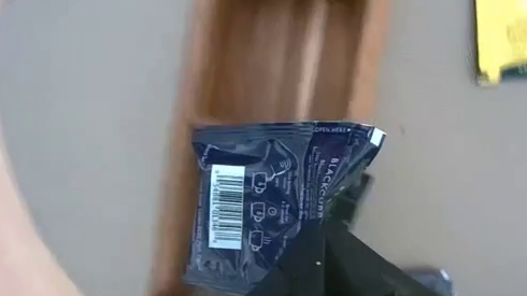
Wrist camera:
the blue sachet left or right of hand: left
range to the wooden tray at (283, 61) from gripper tips (m): 0.109
the blue sachet distance along gripper axis (m): 0.020
EE vertical move in image to aim at the blue sachet: up
